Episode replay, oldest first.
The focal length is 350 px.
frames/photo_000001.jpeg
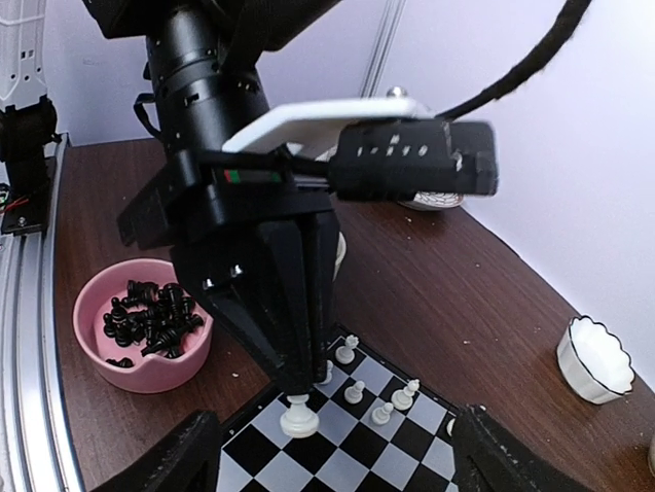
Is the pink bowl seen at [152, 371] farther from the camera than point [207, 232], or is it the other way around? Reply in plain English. My answer is the pink bowl seen at [152, 371].
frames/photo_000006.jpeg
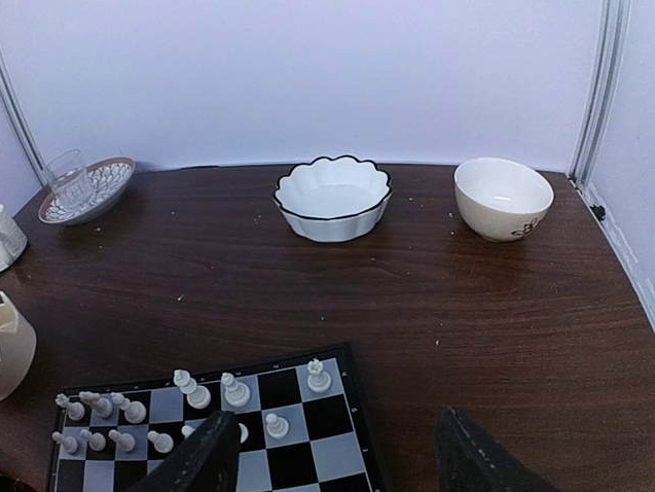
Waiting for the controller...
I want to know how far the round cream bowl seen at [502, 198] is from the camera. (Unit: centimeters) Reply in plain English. 39.0cm.
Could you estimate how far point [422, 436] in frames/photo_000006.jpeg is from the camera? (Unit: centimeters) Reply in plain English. Somewhere near 22.5cm.
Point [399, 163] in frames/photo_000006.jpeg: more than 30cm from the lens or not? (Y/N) Y
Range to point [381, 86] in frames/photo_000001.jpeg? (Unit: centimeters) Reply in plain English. Approximately 84.1cm.
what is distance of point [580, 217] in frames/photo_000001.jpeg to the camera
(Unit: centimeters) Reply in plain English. Maybe 50.6cm.
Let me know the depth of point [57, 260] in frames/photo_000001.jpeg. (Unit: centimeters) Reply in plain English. It's 31.7cm away.
